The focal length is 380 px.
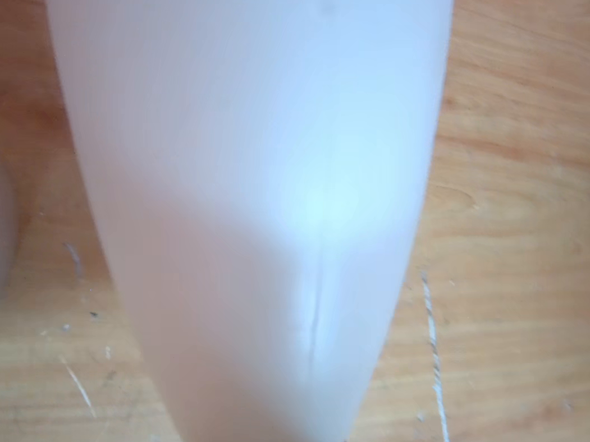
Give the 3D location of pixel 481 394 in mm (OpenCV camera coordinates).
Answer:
(99, 86, 202)

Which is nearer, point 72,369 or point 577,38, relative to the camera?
point 72,369

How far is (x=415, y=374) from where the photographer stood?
0.614 feet

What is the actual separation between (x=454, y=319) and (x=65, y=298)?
181mm

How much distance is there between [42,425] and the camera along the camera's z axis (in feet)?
0.403

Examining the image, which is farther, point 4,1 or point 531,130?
point 531,130

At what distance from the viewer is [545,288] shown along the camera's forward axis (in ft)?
0.754

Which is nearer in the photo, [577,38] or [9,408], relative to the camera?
[9,408]

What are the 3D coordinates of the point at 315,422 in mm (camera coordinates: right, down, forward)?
(3, 33, 64)

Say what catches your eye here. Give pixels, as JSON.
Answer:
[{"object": "cream-white bottle", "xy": [250, 176]}]

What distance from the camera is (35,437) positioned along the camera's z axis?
0.122 m

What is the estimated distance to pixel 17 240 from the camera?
126mm

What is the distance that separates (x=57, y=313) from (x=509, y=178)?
9.30 inches

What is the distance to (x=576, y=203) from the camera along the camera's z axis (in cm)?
24.8

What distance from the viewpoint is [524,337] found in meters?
0.219

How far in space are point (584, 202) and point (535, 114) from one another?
0.207ft

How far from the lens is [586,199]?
253 millimetres

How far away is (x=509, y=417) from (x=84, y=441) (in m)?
0.210
